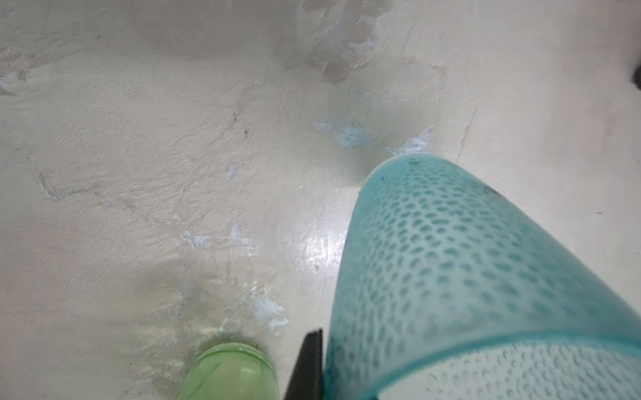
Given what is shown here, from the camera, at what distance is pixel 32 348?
0.814ft

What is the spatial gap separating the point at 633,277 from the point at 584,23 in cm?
16.5

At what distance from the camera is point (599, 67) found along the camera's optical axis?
0.624ft

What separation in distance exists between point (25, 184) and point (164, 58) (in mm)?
110

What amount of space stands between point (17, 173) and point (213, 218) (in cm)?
11.4

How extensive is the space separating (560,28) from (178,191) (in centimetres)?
23.9

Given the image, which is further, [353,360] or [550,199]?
[550,199]

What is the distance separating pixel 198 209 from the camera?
21.7 centimetres

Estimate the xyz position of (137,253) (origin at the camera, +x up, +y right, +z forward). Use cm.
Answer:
(-2.9, -11.3, 22.6)

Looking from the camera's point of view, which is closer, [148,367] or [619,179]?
[619,179]

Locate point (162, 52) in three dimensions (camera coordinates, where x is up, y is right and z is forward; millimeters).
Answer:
(77, -87, 187)

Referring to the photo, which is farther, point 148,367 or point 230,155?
point 148,367

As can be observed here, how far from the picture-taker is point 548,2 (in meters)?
0.178

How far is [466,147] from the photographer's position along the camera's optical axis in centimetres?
20.5

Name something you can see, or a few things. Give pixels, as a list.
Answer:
- teal tumbler (470, 284)

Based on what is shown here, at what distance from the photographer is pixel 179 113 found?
0.649 ft

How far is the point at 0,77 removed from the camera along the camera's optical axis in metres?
0.191

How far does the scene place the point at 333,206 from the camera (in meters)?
0.217
